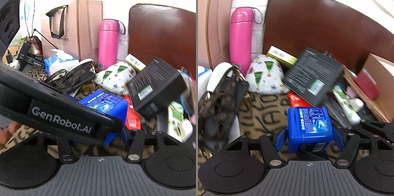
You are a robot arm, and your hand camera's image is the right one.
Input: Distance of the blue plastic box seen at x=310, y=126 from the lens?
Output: 12.4 cm
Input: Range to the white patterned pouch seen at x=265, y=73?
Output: 23.7 cm
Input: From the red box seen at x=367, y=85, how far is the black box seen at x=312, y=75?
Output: 13.9 cm
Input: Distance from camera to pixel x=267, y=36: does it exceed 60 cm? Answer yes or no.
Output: no
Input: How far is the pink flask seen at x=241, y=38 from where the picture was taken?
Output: 23.5 cm
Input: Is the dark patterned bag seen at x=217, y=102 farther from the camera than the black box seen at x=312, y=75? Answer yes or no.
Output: no
